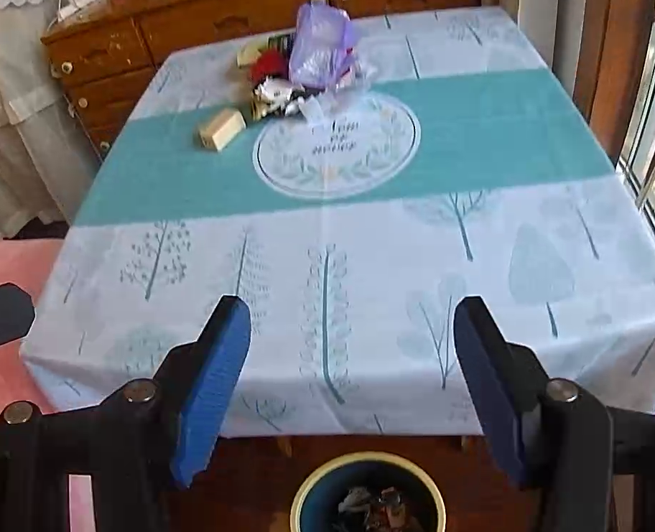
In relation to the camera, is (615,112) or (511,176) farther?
(615,112)

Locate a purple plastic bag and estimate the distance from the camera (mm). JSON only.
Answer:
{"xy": [323, 47], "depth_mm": 505}

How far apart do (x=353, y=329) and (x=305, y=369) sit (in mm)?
54

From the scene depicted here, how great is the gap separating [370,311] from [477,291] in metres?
0.096

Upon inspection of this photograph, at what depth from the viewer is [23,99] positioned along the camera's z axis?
1.089m

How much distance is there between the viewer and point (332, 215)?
1.521 feet

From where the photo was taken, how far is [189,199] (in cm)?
52.3

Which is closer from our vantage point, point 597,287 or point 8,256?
point 597,287

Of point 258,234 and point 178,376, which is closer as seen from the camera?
point 178,376

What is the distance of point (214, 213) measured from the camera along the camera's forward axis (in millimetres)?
499

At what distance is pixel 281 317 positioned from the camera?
40.2 centimetres

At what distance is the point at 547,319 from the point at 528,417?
308mm

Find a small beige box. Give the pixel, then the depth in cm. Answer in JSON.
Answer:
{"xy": [221, 129], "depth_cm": 56.0}

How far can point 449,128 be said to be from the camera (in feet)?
1.677

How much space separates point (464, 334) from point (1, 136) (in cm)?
163.5

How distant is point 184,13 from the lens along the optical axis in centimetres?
92.9

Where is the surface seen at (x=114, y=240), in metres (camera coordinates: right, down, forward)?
(-0.264, -0.023, 0.506)

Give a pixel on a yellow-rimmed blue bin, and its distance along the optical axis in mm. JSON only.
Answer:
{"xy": [369, 520], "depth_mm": 740}

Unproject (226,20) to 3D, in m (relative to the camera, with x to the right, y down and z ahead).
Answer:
(-0.257, -0.586, 0.940)

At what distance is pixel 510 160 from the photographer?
45.8cm
